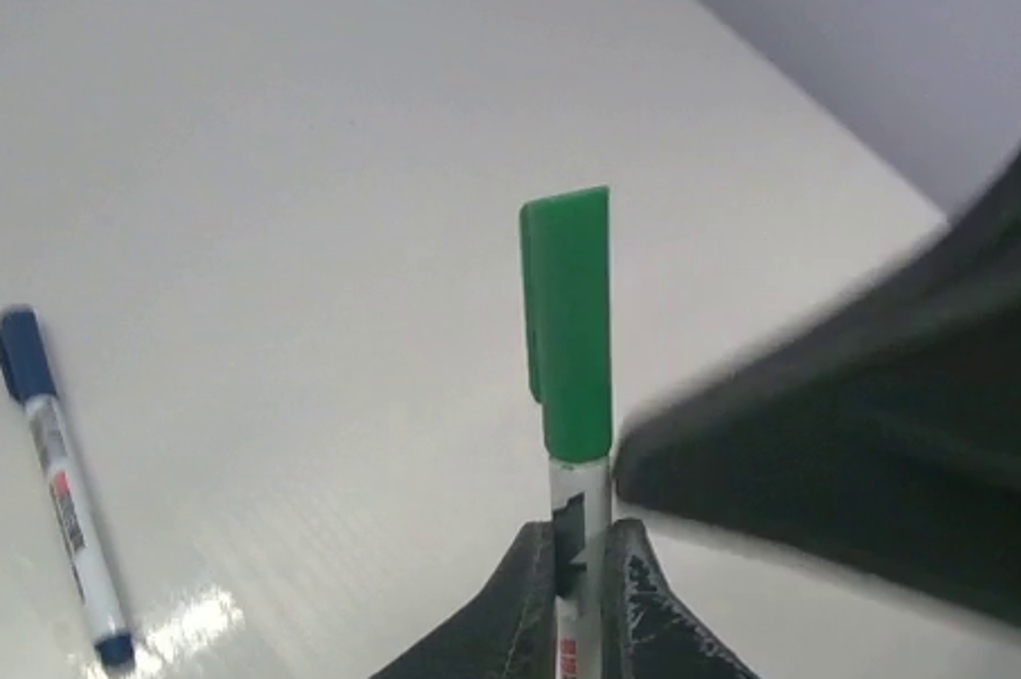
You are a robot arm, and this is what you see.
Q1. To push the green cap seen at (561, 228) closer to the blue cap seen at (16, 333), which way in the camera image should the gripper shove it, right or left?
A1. left

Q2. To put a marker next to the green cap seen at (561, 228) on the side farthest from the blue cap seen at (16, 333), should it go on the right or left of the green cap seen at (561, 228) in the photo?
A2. right

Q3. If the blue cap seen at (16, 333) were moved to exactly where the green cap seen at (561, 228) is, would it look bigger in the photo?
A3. yes

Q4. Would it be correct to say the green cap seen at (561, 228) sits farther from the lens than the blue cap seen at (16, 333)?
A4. no

